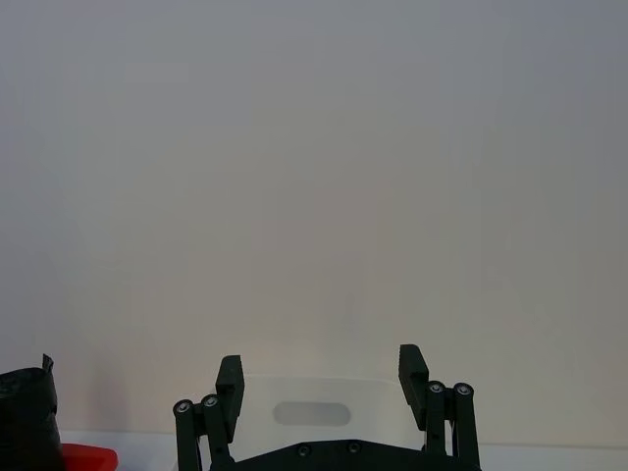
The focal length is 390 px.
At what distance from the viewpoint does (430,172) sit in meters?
0.357

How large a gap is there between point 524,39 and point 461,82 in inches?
2.24

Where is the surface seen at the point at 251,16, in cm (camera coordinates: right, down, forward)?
(-5.0, -18.4, 32.0)

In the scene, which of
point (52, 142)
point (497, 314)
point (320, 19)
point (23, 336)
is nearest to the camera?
point (320, 19)

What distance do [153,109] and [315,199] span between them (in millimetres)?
171

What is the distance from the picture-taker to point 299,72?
334mm

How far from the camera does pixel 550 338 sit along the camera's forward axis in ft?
1.344

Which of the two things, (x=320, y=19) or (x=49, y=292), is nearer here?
(x=320, y=19)

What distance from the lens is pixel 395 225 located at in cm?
37.7

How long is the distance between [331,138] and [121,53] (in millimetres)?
200

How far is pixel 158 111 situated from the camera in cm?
35.3

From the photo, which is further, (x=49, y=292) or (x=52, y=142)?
(x=49, y=292)

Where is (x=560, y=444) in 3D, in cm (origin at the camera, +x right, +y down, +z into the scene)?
(29.4, 24.7, 45.1)

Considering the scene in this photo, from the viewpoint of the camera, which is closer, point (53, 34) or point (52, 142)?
point (53, 34)

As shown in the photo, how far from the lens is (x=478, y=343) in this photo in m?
0.416

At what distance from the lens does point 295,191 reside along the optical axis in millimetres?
371

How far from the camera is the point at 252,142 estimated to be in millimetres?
358

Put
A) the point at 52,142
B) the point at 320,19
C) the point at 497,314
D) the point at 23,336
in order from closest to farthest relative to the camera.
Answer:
the point at 320,19 < the point at 52,142 < the point at 497,314 < the point at 23,336

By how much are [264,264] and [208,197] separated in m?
0.087

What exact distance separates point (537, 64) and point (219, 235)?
1.061ft

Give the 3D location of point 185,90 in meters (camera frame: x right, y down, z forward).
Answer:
(-0.113, -0.130, 0.345)

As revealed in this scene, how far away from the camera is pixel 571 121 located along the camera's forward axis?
335 mm

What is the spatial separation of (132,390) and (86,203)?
22.8cm
